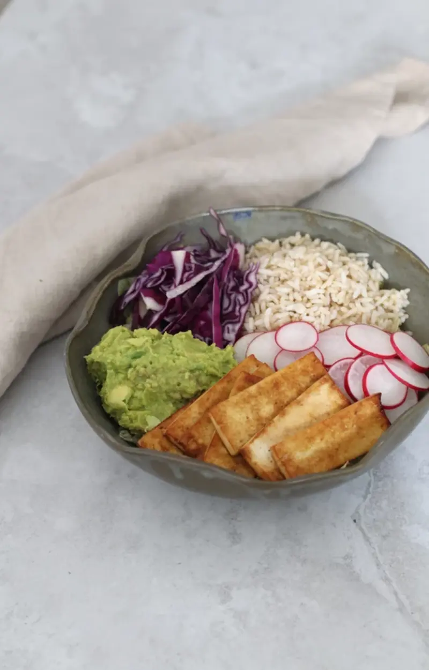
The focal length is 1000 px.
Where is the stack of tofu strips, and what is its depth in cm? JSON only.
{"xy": [273, 423], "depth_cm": 53.0}
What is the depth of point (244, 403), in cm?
53.6
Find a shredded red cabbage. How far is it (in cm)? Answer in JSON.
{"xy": [192, 291], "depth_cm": 64.0}
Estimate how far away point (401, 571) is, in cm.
54.1
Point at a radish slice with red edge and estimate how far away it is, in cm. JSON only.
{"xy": [370, 340], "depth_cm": 58.7}
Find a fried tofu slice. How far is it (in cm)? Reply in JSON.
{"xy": [333, 439], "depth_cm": 52.4}
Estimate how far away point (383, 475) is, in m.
0.58
